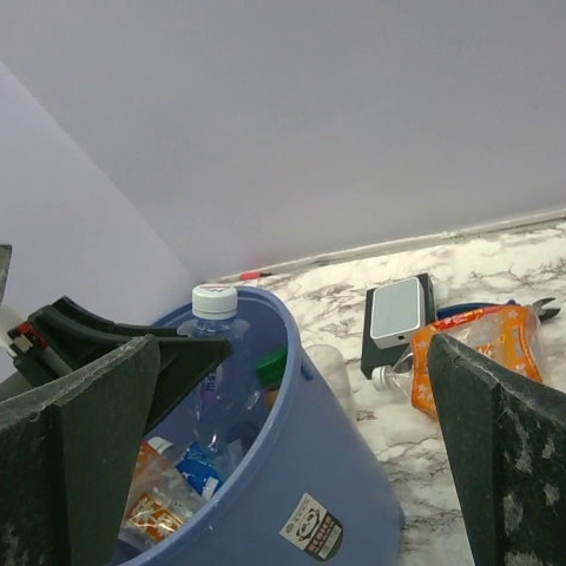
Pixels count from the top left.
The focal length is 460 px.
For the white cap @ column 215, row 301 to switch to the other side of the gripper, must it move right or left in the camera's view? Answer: right
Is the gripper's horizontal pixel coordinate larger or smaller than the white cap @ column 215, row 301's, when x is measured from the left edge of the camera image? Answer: larger
